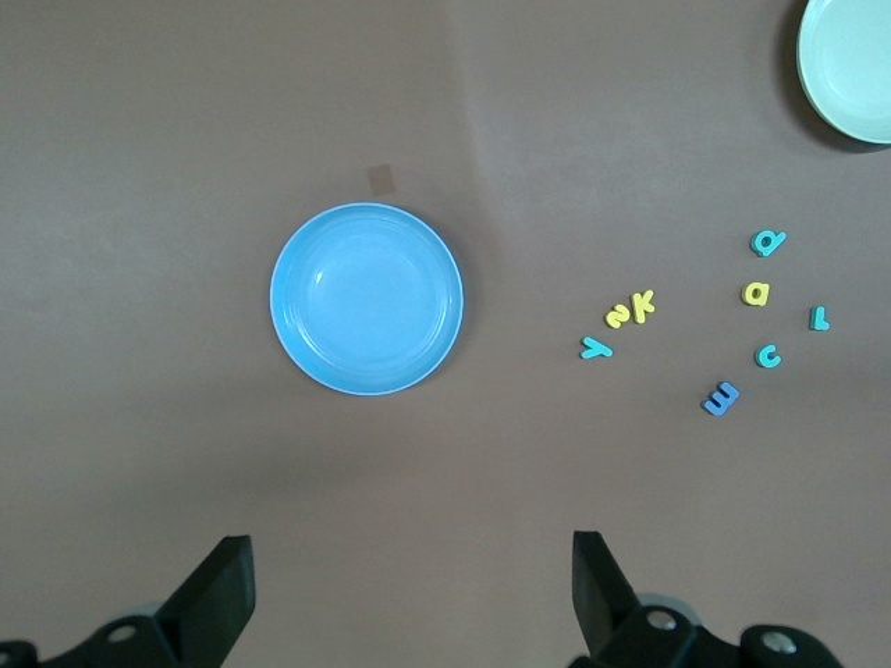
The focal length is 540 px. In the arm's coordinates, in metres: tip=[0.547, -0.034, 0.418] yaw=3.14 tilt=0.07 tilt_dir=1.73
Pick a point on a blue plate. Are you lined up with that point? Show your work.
Blue plate: at (366, 301)
Where the gripper would land: (435, 337)
Gap right in the picture ≈ -0.072 m
Gap up in the picture ≈ 0.040 m
Picture right, in the arm's axes = (cos(yaw), sin(yaw)) = (cos(3.14), sin(3.14)) = (-1.000, 0.002)
Picture up, in the arm's axes = (-sin(yaw), cos(yaw)) = (-0.002, -1.000)
Move = gap right * picture right + gap up * picture up = -0.072 * (-1.000, 0.002) + 0.040 * (-0.002, -1.000) = (0.072, -0.040) m
Target = tip + move = (0.547, -0.034) + (0.072, -0.040) = (0.619, -0.074) m
Distance to move = sqrt(0.072^2 + (-0.040)^2) = 0.082 m
Lined up (within 0.02 m)? 0.082 >= 0.02, so no
